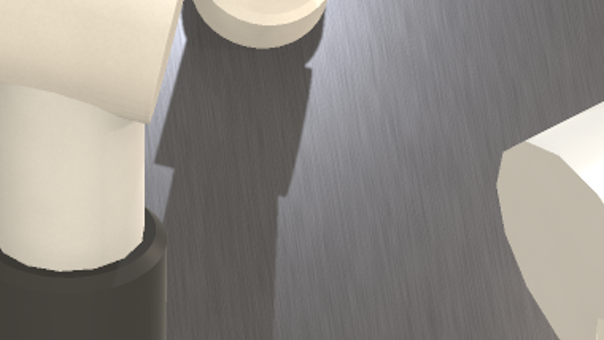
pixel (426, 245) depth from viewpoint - 98 cm
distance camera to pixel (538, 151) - 63 cm
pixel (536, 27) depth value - 103 cm
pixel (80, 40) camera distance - 48 cm
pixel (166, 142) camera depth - 98 cm
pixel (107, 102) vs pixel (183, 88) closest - pixel (107, 102)
